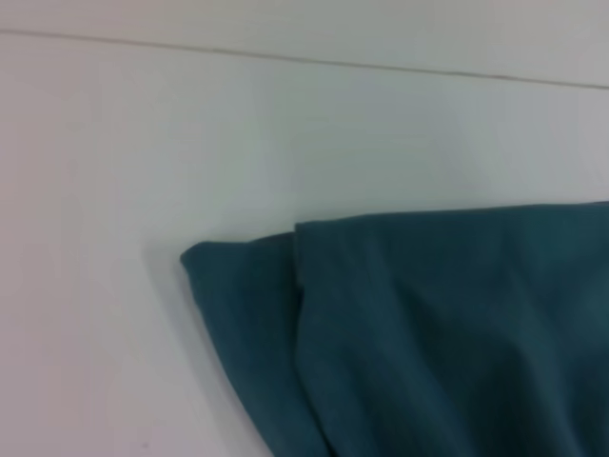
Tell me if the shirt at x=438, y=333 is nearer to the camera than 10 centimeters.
No.
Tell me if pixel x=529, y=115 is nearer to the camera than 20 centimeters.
No.
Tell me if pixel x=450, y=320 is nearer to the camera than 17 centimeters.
No.
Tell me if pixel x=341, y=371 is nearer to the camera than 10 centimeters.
No.
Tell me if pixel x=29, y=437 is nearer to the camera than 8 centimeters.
No.
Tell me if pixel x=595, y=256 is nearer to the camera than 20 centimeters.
No.
